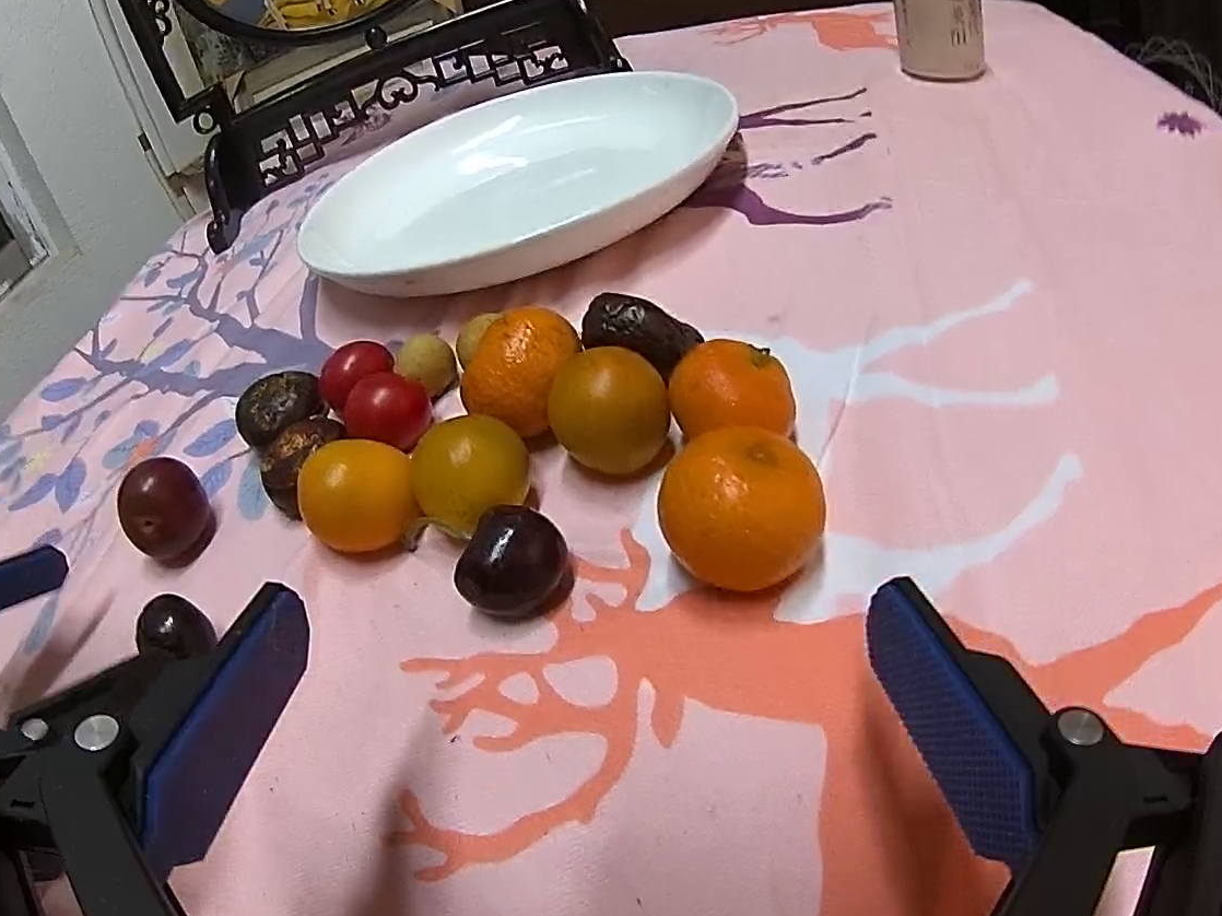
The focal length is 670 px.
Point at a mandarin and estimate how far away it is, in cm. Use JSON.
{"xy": [741, 508], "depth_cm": 14.8}
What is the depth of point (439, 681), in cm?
16.4
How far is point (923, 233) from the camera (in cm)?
25.4
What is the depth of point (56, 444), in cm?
34.7
